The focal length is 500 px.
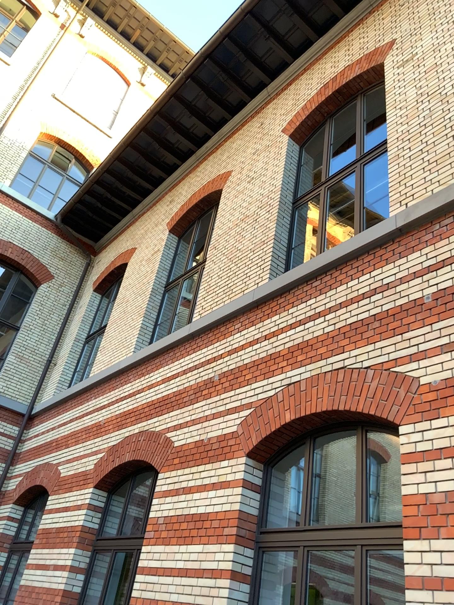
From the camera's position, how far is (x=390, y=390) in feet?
13.0

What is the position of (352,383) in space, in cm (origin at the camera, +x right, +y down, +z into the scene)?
(108, 74, 430)

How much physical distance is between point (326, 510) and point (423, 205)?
2.80 m

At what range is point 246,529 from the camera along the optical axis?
4516mm

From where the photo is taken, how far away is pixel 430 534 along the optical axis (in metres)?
3.13

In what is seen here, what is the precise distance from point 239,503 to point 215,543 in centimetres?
54

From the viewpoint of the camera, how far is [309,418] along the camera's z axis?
455 centimetres

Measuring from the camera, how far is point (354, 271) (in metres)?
4.93

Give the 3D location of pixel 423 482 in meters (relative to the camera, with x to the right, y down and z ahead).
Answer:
(1.31, 1.24, 3.35)

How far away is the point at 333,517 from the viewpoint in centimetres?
422

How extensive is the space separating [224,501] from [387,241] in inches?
116

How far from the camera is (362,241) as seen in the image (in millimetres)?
4945

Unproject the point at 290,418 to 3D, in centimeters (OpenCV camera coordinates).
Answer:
(60, 113, 466)

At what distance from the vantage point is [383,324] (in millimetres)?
4363

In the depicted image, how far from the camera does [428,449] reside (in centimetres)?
341
